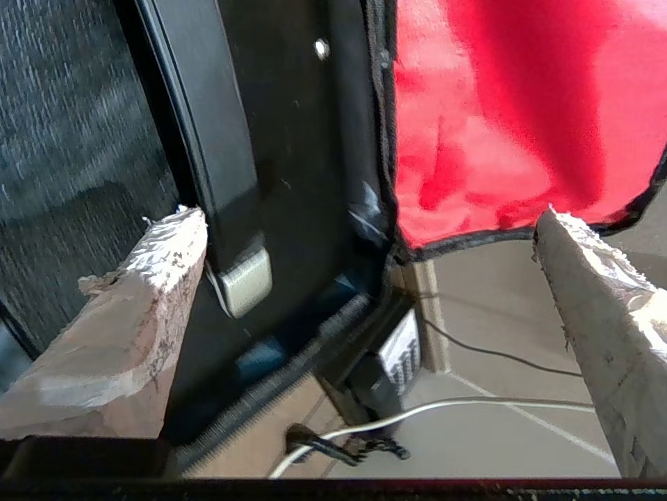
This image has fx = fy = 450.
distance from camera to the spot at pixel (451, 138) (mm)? About 271 mm.
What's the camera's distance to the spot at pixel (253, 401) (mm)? 226 mm, roughly.
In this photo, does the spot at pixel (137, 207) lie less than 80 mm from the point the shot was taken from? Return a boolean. False
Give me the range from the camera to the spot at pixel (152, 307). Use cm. Maybe 8.4 cm.
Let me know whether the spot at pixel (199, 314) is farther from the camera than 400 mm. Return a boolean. False
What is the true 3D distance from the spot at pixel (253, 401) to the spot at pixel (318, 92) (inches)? Around 6.3 in.
